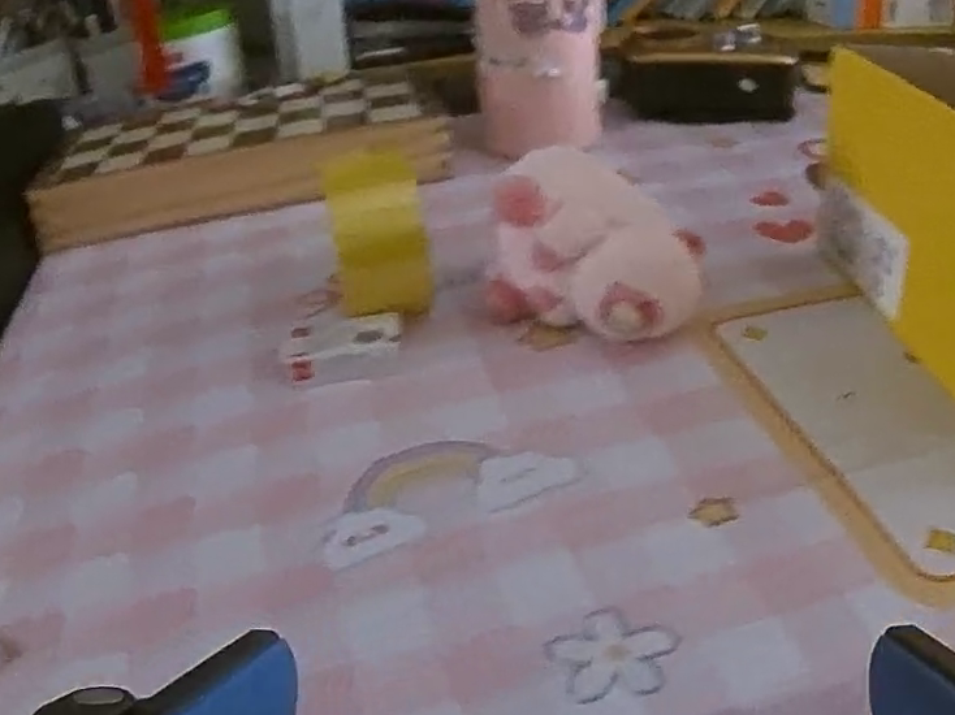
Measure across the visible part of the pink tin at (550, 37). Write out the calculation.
Physical span: about 8.6 cm
Edge pixels: (473, 41), (601, 36)
Apparent span = sqrt((601 - 473)^2 + (41 - 36)^2) = 128 px
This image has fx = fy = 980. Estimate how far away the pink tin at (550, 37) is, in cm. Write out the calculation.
Depth = focal length * physical span / apparent span = 980 * 8.6 / 128 = 65.8 cm
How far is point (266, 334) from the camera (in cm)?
47.1
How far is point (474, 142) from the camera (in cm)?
69.4
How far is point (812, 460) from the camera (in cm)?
37.6
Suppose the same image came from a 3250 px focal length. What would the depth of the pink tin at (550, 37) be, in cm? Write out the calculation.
Depth = focal length * physical span / apparent span = 3250 * 8.6 / 128 = 218.4 cm
